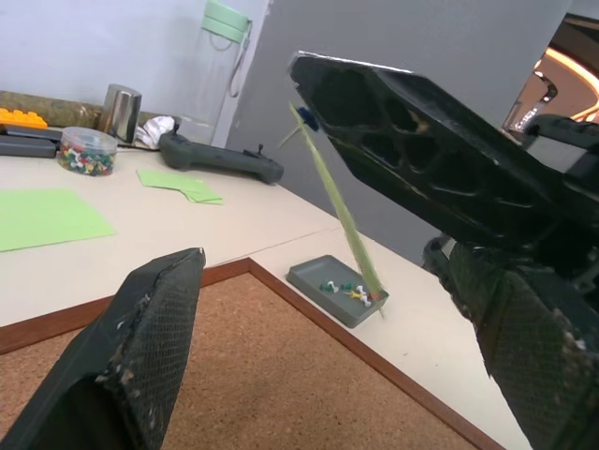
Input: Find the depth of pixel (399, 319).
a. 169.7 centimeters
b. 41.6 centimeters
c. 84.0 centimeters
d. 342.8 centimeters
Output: b
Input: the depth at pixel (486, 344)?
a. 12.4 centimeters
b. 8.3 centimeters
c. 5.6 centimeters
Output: b
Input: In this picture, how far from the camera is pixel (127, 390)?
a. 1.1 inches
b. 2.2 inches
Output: b
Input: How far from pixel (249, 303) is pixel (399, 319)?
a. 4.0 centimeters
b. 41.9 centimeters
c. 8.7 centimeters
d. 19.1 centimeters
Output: d
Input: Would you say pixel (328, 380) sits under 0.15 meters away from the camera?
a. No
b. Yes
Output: a
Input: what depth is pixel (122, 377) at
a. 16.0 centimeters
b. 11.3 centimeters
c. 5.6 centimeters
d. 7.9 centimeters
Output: c
